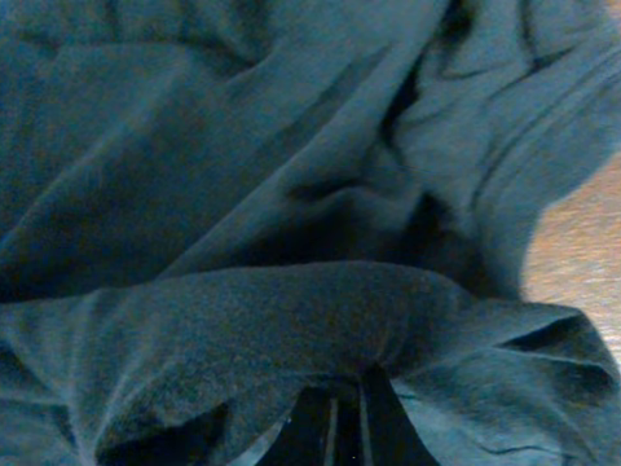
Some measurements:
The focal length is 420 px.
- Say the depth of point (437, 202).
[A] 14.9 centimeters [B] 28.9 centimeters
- [A] 14.9 centimeters
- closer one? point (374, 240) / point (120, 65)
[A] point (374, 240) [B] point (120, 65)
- [A] point (374, 240)
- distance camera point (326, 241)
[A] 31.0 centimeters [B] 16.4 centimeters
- [B] 16.4 centimeters
